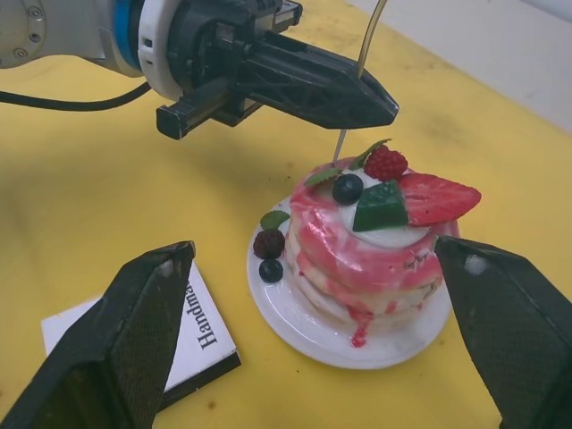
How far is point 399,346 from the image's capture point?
182 millimetres

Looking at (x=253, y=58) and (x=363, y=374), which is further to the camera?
(x=363, y=374)

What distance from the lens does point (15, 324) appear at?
0.634 feet

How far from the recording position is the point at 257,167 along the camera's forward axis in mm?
273

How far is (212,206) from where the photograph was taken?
248 mm

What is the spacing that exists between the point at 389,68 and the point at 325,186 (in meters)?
0.27

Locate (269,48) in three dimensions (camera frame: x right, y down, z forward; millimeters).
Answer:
(-7, -76, 160)

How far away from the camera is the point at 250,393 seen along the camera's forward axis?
0.581 ft

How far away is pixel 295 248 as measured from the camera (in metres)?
0.18

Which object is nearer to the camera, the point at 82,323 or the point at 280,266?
the point at 82,323

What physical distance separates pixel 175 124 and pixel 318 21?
14.14 inches

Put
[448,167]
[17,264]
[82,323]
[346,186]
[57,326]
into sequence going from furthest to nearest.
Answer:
[448,167] → [17,264] → [57,326] → [346,186] → [82,323]

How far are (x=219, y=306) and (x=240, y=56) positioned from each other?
0.14 meters

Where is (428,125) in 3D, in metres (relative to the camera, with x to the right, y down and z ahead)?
(0.132, -0.080, 0.316)

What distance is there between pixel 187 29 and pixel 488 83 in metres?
0.36

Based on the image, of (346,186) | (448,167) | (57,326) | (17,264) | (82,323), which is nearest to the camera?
(82,323)

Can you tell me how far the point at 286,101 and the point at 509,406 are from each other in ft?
0.46

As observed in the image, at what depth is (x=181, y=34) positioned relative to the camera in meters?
0.16

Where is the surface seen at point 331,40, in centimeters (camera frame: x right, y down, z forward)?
(5.4, -20.1, 40.3)

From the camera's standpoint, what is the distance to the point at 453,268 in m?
0.09

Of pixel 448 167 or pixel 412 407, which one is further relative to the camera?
pixel 448 167

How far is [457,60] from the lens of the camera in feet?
1.35

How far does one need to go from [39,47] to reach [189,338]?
173 mm
